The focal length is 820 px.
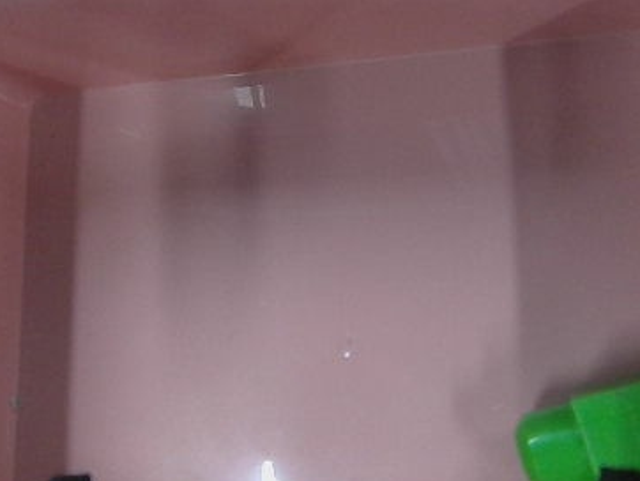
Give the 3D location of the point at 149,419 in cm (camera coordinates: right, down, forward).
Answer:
(-7.0, 7.3, 33.9)

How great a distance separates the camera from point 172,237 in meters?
0.34

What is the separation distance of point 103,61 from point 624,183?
0.20 m

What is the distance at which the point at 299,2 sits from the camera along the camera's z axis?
0.895 ft

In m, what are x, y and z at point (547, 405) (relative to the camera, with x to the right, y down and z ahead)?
(0.079, 0.057, 0.295)

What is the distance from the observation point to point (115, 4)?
275 mm

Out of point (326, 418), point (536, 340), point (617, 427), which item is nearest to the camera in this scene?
point (617, 427)

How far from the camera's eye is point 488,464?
29.9 cm

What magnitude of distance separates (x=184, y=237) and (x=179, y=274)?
0.61 inches

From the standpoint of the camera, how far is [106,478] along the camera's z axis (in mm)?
342

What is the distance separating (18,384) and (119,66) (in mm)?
145

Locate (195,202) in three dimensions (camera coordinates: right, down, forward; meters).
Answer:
(-0.052, -0.016, 0.340)

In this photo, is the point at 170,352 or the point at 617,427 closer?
the point at 617,427

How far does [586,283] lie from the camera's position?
0.29m

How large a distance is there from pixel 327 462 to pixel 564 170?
0.14m

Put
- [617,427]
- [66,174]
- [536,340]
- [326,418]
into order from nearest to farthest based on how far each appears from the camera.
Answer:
[617,427]
[536,340]
[326,418]
[66,174]

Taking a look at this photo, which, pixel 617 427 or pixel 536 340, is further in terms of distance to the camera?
pixel 536 340

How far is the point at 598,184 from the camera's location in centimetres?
29.5

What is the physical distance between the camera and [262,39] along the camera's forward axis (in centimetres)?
30.6

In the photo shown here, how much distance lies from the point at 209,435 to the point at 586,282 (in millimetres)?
155

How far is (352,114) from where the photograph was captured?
12.74 inches

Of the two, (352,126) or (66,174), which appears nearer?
(352,126)

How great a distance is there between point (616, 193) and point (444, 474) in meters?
0.12
